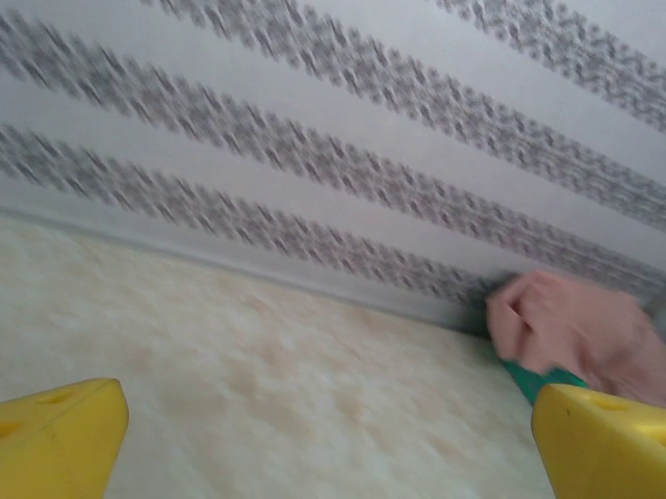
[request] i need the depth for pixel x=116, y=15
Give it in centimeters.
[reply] about 46.1 cm
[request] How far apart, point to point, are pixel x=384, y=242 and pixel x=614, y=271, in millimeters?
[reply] about 476 mm
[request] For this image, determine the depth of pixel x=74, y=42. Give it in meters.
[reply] about 0.468 m
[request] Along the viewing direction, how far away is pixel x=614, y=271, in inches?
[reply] about 30.8 in
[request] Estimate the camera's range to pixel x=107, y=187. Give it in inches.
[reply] about 22.2 in
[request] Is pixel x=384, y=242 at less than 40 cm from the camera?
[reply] no
